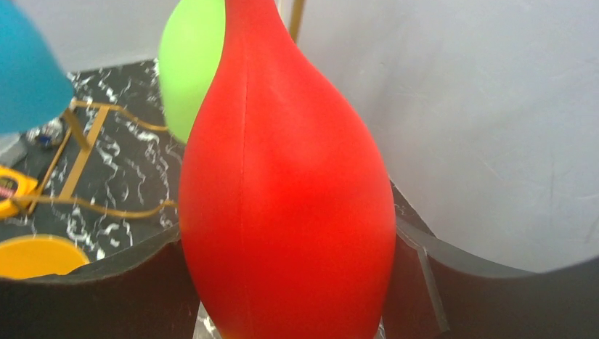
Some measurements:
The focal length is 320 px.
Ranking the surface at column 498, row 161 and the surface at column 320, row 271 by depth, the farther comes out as the surface at column 498, row 161.
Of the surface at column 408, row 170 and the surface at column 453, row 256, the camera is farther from the surface at column 408, row 170.
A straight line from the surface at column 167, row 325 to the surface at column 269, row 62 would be 0.07 m long.
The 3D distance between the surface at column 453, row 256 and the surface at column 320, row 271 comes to 0.03 m.
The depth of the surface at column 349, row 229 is 0.08 m.
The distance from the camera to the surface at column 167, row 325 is 0.08 m.
